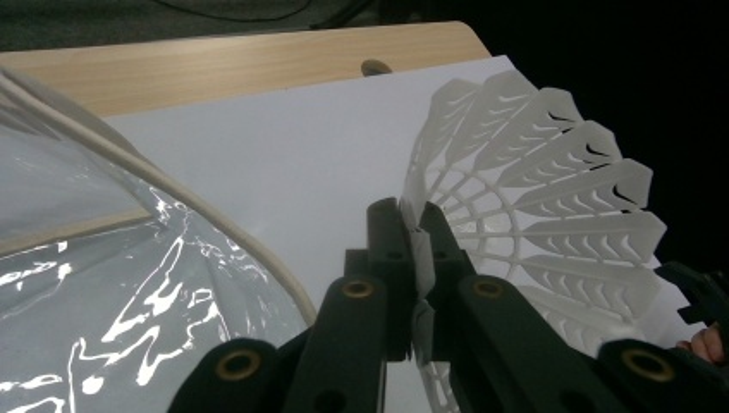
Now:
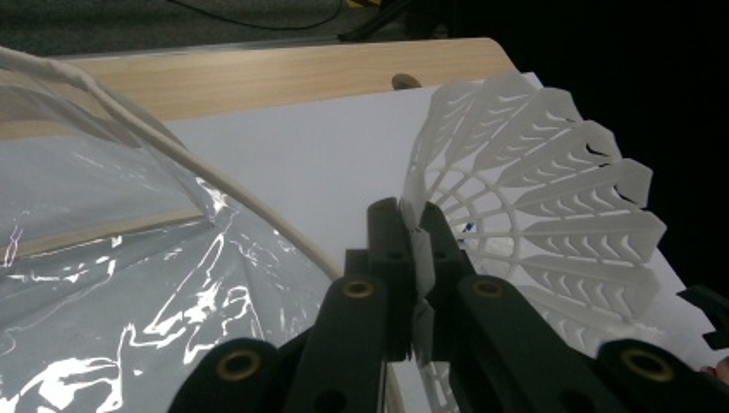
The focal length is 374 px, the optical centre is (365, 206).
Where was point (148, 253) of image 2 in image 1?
[100, 258]
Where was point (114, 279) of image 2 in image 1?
[62, 288]
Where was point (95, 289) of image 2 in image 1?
[41, 300]
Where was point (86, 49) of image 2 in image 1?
[42, 45]
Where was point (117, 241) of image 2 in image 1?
[63, 246]
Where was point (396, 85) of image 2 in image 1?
[365, 71]
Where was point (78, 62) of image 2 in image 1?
[11, 55]
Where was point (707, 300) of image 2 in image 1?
[681, 275]
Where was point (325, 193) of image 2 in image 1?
[294, 185]
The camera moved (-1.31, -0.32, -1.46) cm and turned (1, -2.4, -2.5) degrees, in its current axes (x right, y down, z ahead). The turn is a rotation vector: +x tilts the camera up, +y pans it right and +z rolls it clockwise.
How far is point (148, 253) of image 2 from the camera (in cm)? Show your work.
Same point in image 1: (100, 258)
Lens distortion: small
Without the rotation = (100, 258) rotated by (-1, 2.4, 2.5) degrees = (120, 252)
Disparity in x = 120 − 148 = -28 px
Pixels from centre = 120 − 365 = -245 px
Depth = (focal length × move right − pixels from centre × move ahead) ÷ disparity = (374 × (-1.31) − (-245) × (-1.46)) ÷ (-28) = (-489.94 − 357.7) ÷ (-28) = -847.64 ÷ (-28) = 30.3 cm
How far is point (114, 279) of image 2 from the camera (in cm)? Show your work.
Same point in image 1: (62, 288)
Lens distortion: small
Without the rotation = (62, 288) rotated by (-1, 2.4, 2.5) degrees = (83, 279)
Disparity in x = 83 − 114 = -31 px
Pixels from centre = 83 − 365 = -282 px
Depth = (focal length × move right − pixels from centre × move ahead) ÷ disparity = (374 × (-1.31) − (-282) × (-1.46)) ÷ (-31) = (-489.94 − 411.72) ÷ (-31) = -901.66 ÷ (-31) = 29.1 cm
